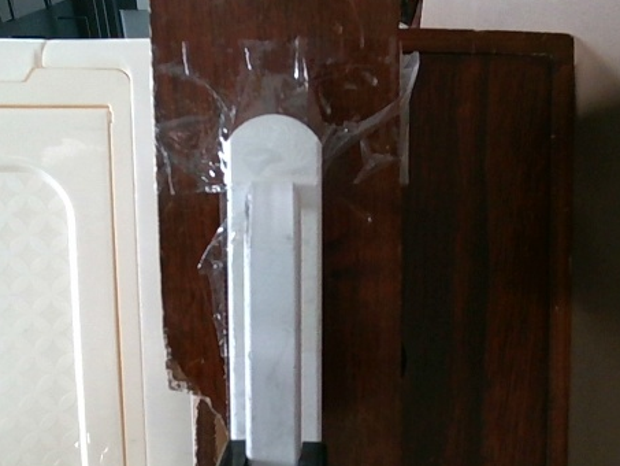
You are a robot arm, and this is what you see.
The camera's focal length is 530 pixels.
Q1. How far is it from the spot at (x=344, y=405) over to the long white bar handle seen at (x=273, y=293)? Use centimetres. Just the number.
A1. 6.2

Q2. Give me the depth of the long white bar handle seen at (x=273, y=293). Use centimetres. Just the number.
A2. 13.3

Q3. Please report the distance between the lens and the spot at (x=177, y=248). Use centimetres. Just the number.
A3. 17.0

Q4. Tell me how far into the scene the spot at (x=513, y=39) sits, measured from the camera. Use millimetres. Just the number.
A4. 296

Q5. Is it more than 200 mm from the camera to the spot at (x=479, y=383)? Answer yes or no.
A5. yes

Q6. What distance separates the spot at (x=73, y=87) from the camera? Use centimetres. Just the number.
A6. 28.7

